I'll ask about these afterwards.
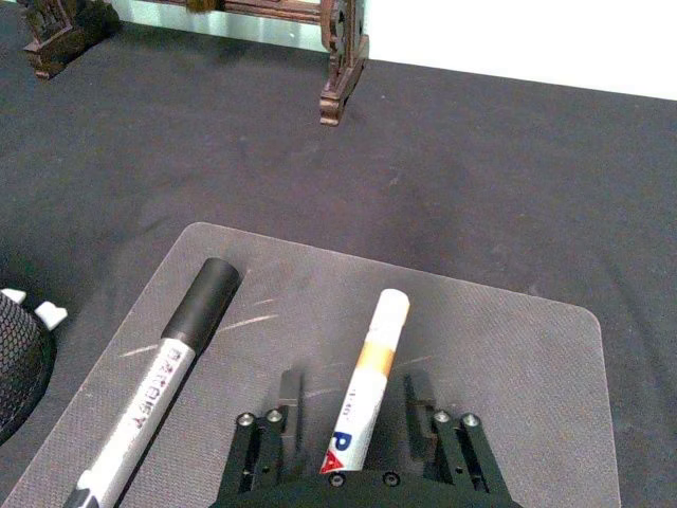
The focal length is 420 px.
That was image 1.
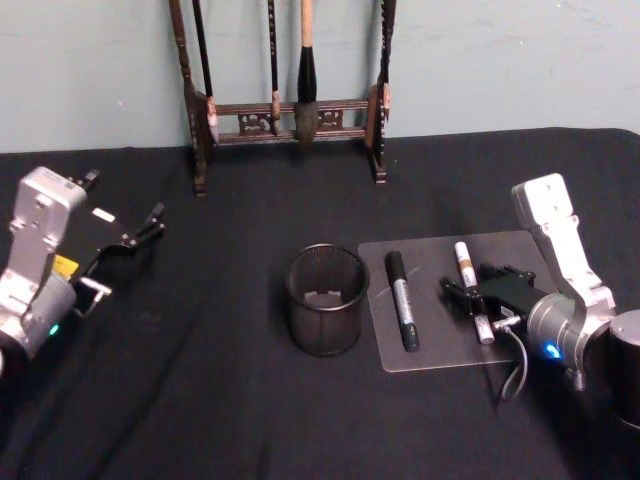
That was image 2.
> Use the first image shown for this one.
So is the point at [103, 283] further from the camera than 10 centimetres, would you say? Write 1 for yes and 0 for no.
1
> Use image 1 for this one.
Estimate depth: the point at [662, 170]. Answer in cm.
It's about 26.4 centimetres away.
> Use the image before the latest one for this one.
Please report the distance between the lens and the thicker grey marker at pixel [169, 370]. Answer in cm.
About 17.8 centimetres from the camera.
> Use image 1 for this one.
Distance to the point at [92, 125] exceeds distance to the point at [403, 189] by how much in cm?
The gap is 4.7 centimetres.
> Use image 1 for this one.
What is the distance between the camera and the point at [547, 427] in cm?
That's 17.4 centimetres.
